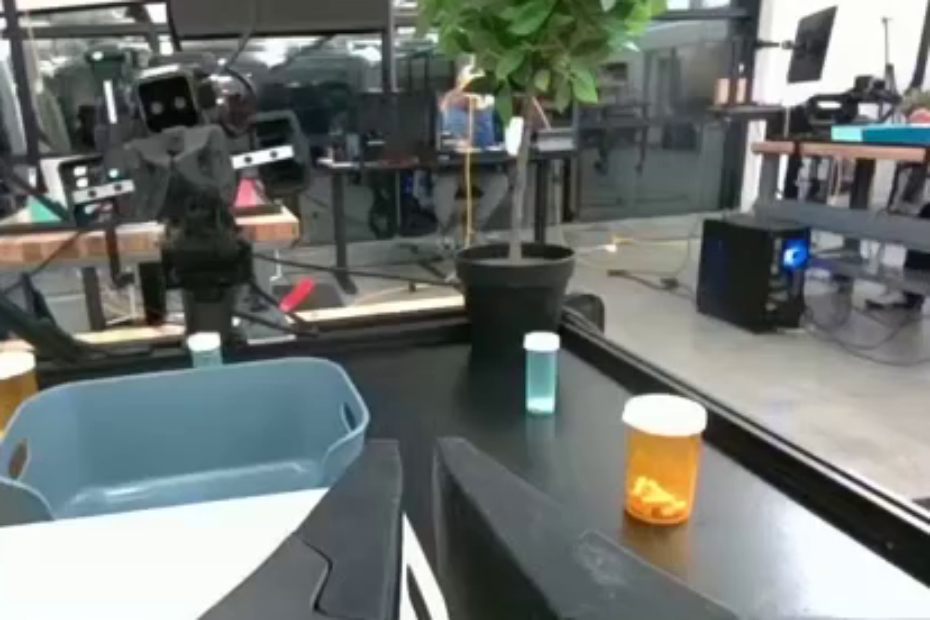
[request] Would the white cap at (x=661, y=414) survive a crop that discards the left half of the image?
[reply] yes
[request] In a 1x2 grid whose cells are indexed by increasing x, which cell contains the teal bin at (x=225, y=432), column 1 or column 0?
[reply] column 0
